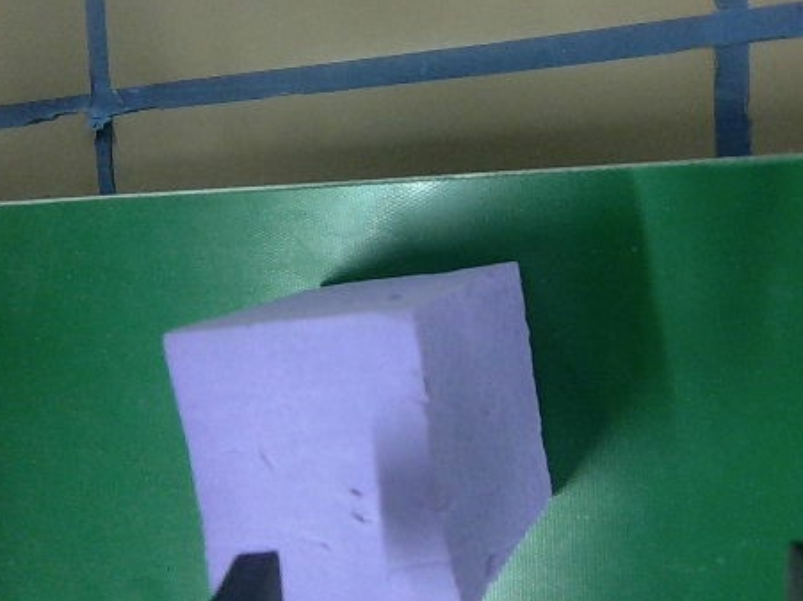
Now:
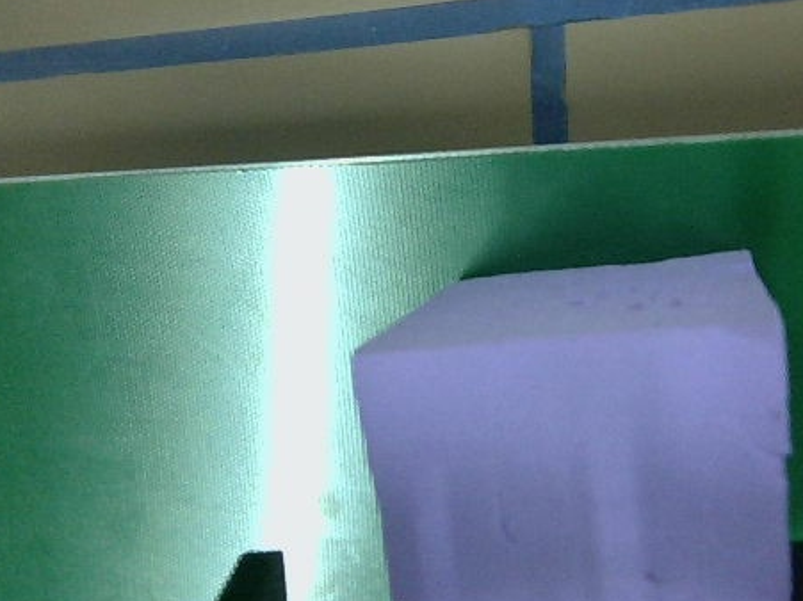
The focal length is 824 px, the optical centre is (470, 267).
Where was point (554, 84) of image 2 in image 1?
[737, 100]
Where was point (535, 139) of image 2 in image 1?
[717, 152]
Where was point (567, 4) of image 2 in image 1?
[751, 24]
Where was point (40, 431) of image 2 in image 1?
hidden
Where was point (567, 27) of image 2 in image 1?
[751, 46]
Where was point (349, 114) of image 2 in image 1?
[537, 130]
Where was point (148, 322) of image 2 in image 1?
hidden
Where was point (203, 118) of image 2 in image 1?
[400, 133]
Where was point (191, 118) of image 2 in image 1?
[389, 134]
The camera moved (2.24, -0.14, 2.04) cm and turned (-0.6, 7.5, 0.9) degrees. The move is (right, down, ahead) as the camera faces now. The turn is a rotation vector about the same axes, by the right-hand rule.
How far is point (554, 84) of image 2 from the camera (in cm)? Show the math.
In image 1: (737, 100)
Lens distortion: small
Corrected for the turn = (737, 100) rotated by (0.6, -7.5, -0.9) degrees = (620, 93)
Shift in x = 620 − 554 = 66 px
Pixels from centre = 620 − 470 = 150 px
Depth = (focal length × move right − pixels from centre × move ahead) / shift = (824 × 2.24 − 150 × 2.04) / 66 = (1845.76 − 306) / 66 = 1539.76 / 66 = 23.3 cm
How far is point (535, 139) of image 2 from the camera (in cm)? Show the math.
In image 1: (717, 152)
Lens distortion: small
Corrected for the turn = (717, 152) rotated by (0.6, -7.5, -0.9) degrees = (602, 144)
Shift in x = 602 − 535 = 67 px
Pixels from centre = 602 − 470 = 132 px
Depth = (focal length × move right − pixels from centre × move ahead) / shift = (824 × 2.24 − 132 × 2.04) / 67 = (1845.76 − 269.28) / 67 = 1576.48 / 67 = 23.5 cm
